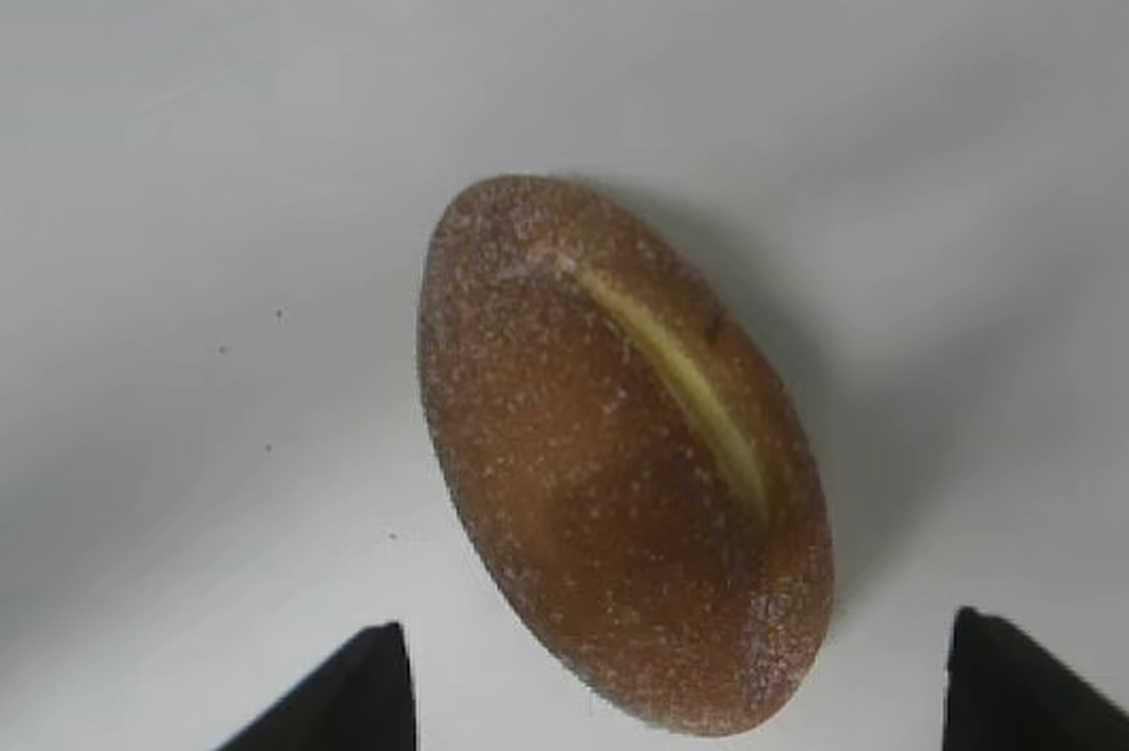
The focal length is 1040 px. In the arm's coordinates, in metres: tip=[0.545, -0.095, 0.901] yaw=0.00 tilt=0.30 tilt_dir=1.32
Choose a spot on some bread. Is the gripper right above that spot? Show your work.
Bread: at (607, 468)
Where the gripper would land: (647, 583)
Gap right in the image ≈ -0.007 m
Gap up in the image ≈ 0.019 m
Image right, in the arm's axes = (cos(yaw), sin(yaw)) = (cos(0.00), sin(0.00)) = (1.000, 0.000)
Image up, in the arm's axes = (-sin(yaw), cos(yaw)) = (0.000, 1.000)
Move = gap right × image right + gap up × image up = -0.007 × (1.000, 0.000) + 0.019 × (0.000, 1.000) = (-0.007, 0.019) m
Target = tip + move = (0.545, -0.095) + (-0.007, 0.019) = (0.538, -0.076) m
Length of the move = √((-0.007)² + 0.019²) = 0.02025 m
Lined up (within 0.02 m)? 0.02025 ≥ 0.02, so no
